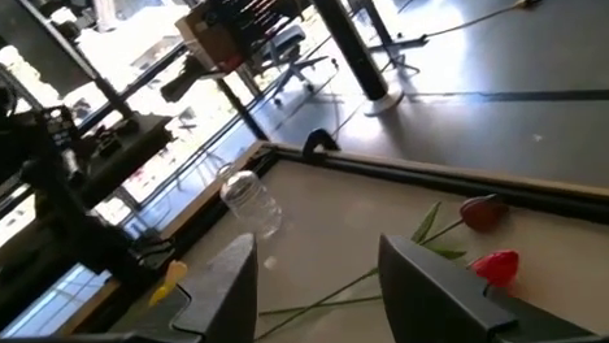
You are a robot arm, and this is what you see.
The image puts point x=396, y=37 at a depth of 3.61m.
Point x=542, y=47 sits 2.31m from the camera.
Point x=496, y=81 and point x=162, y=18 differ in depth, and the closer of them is point x=496, y=81.
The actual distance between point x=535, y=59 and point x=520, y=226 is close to 2.17m.
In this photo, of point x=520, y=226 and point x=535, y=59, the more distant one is point x=535, y=59.
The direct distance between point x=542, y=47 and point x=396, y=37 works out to 1.47m.
